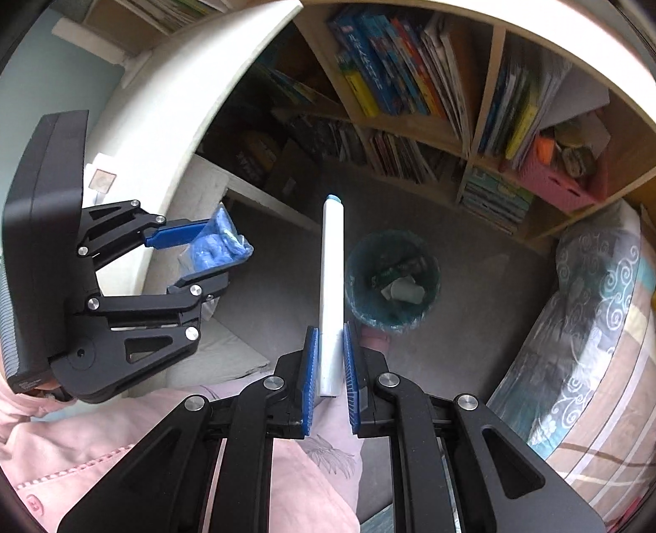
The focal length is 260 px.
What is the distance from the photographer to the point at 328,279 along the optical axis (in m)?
0.131

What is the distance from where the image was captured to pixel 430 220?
820 mm

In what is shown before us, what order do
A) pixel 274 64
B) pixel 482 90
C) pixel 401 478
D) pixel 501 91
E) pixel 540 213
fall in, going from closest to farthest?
pixel 401 478
pixel 501 91
pixel 482 90
pixel 274 64
pixel 540 213

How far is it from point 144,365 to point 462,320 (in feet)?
2.831

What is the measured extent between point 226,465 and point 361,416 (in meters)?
0.041

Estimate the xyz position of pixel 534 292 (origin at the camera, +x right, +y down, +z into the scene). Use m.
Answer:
(0.706, 0.085, 0.672)

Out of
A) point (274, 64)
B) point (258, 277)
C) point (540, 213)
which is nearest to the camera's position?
point (274, 64)

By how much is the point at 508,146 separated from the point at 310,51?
18.71 inches

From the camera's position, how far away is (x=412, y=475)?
1.58 inches

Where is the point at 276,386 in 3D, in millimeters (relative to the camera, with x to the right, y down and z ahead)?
(-16, 38, 75)

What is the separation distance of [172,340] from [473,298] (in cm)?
85.6

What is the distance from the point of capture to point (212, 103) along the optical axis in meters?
0.210

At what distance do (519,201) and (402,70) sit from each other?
1.459 ft

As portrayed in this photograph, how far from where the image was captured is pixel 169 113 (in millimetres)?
238

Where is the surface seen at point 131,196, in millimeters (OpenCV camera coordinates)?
(-246, -89, 246)

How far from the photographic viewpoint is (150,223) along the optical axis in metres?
0.145

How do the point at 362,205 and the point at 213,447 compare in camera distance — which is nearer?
the point at 213,447

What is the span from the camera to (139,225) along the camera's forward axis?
0.450 feet

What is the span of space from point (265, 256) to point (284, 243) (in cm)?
9.6

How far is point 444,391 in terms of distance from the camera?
0.752 m

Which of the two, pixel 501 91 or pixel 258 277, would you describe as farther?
pixel 258 277

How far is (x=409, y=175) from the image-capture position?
80.4 centimetres

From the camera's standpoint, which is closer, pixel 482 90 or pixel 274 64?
pixel 482 90
